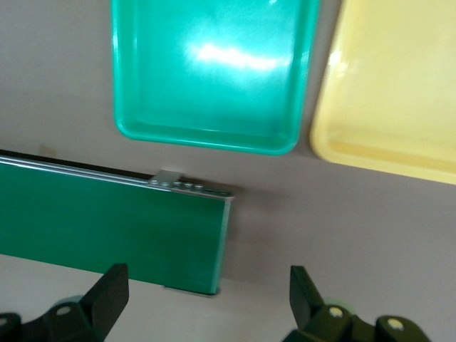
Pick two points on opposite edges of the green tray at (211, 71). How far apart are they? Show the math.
Real size ≈ 24.9 cm
Edges: (114, 77), (306, 77)
Apparent size = 306 − 114 = 192 px
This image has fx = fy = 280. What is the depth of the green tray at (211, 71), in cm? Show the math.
Distance = focal length × real size / apparent size = 280 × 24.9 / 192 = 36.3 cm
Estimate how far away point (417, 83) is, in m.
0.35
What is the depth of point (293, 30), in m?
0.34
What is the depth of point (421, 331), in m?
0.09
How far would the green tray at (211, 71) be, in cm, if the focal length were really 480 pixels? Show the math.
Distance = focal length × real size / apparent size = 480 × 24.9 / 192 = 62.2 cm
